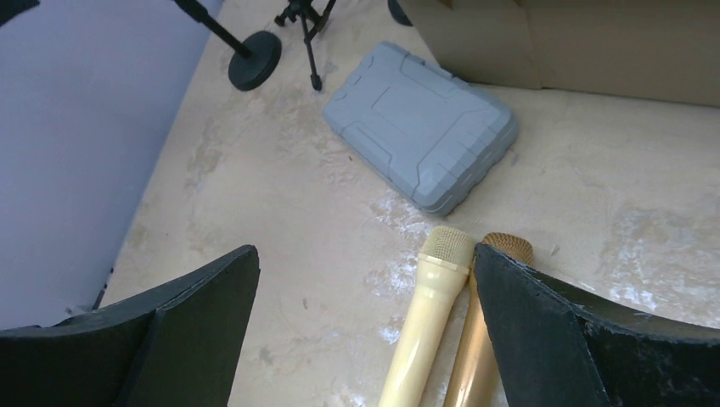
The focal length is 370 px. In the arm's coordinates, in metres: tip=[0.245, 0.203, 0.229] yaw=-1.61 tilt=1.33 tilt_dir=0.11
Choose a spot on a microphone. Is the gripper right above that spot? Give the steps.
Microphone: pixel (448, 248)
Where the gripper would land: (490, 337)
Gap right in the picture ≈ -0.012 m
Gap up in the picture ≈ 0.067 m
Picture right, in the arm's axes = (cos(yaw), sin(yaw)) = (cos(-1.61), sin(-1.61)) = (-0.039, -0.999)
Picture up, in the arm's axes = (-sin(yaw), cos(yaw)) = (0.999, -0.039)
Move = gap right × picture right + gap up × picture up = -0.012 × (-0.039, -0.999) + 0.067 × (0.999, -0.039) = (0.067, 0.009) m
Target = tip + move = (0.245, 0.203) + (0.067, 0.009) = (0.312, 0.212) m
Distance to move = √(0.067² + 0.009²) = 0.068 m
Lined up (within 0.02 m)? 0.068 ≥ 0.02, so no
